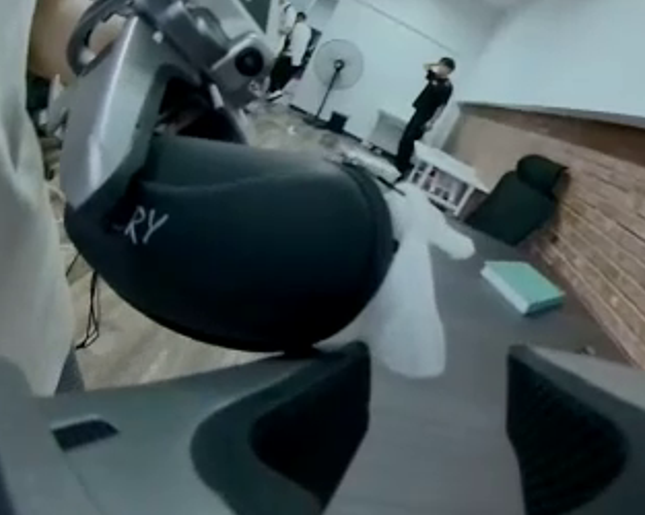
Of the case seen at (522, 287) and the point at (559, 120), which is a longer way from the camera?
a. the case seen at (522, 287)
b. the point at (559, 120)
b
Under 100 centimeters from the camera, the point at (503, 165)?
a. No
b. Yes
a
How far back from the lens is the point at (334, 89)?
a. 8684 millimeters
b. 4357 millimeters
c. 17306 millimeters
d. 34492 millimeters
b
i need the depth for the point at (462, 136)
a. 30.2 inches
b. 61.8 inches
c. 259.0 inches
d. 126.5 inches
d
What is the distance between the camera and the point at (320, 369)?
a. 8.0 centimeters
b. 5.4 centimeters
a
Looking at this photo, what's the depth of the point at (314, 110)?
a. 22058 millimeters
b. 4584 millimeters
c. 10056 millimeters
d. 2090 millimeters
b
